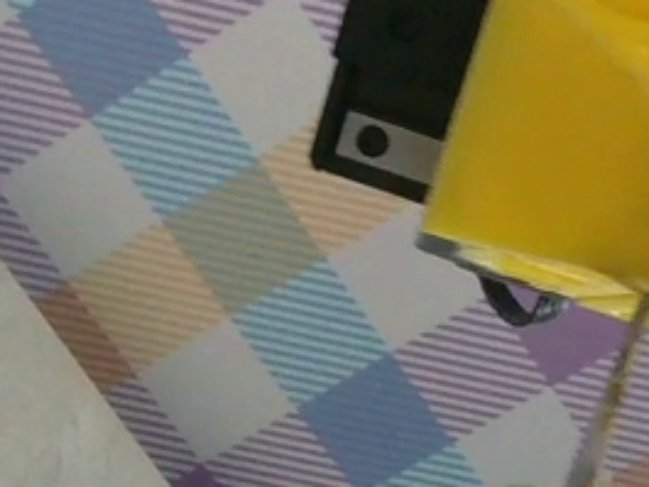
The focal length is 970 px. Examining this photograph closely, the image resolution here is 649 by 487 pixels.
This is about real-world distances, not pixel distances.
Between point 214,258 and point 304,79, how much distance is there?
0.152 metres

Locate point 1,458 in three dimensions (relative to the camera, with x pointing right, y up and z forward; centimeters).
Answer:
(-17.9, -12.1, 58.7)

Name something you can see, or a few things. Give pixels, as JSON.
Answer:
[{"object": "key", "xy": [603, 409]}]

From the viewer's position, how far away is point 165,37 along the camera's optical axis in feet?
2.298

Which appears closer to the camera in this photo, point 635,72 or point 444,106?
point 635,72

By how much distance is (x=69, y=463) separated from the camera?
63.4 centimetres

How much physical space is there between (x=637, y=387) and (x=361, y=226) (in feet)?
0.794

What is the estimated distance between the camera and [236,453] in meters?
0.782

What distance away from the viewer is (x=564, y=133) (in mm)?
93

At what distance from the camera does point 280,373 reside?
2.488ft

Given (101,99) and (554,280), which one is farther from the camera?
(101,99)

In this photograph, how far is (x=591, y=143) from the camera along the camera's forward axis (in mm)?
90

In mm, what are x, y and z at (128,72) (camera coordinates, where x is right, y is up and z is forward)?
(-138, 124, 712)

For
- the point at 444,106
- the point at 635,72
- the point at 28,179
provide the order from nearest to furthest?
the point at 635,72 → the point at 444,106 → the point at 28,179

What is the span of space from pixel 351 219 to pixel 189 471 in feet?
0.801

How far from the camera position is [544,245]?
0.093 m

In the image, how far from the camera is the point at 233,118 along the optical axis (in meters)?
0.709

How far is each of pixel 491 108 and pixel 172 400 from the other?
70.3 cm
